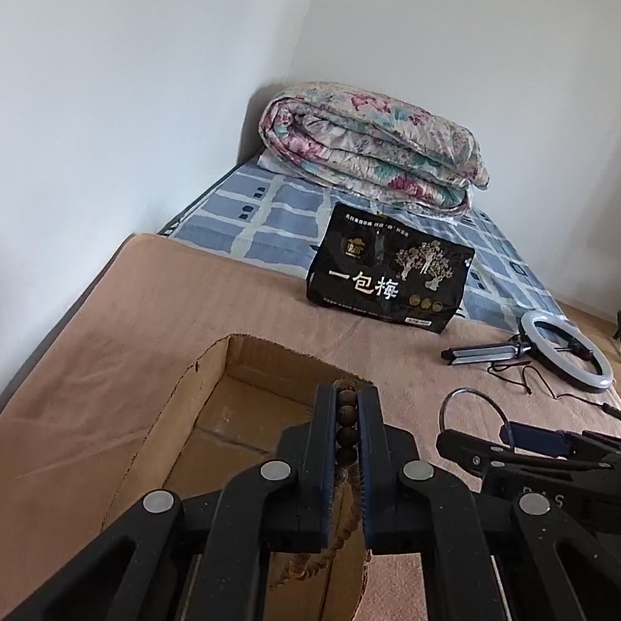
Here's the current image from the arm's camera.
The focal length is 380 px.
Input: So how far away from us is the blanket at (381, 148) in this picture in centimeters?
Output: 108.3
Input: Tell me if the black snack bag would slide into a 6 centimetres opening without touching the sides. Return a boolean.
Output: False
Input: Determine whether the black snack bag or the cardboard box at (249, 388) is closer to the camera.
Output: cardboard box
Input: Determine the distance from the blanket at (381, 148) to the cardboard box at (249, 388). (in centimeters)
Output: 91.9
